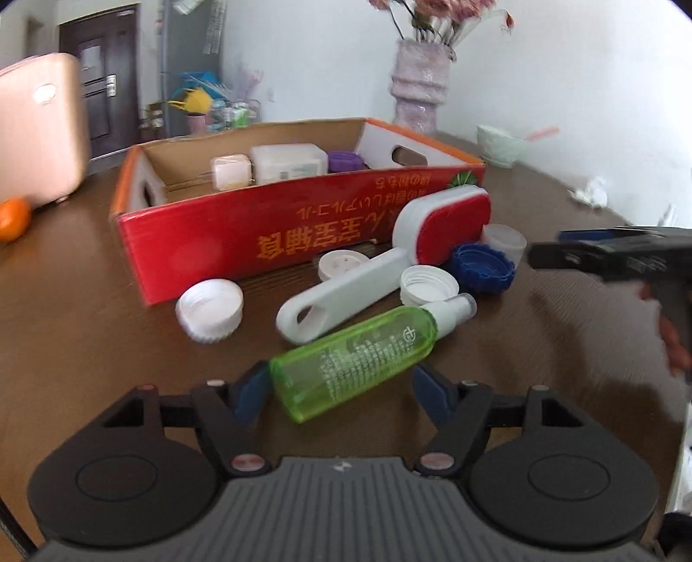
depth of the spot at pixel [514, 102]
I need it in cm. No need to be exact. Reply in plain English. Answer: The distance between the lens and the spot at pixel [514, 102] is 61 cm.
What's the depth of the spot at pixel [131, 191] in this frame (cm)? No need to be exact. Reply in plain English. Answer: From where the picture was taken, the spot at pixel [131, 191] is about 20 cm away.
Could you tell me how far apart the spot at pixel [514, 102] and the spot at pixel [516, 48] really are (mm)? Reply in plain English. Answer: Going straight from the spot at pixel [514, 102] to the spot at pixel [516, 48] covers 150 mm.
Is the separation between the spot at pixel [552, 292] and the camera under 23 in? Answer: yes
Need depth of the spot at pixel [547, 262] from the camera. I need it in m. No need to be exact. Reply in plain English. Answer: In camera coordinates, the spot at pixel [547, 262] has a depth of 0.20 m.
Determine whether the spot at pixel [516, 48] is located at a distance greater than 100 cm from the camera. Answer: no
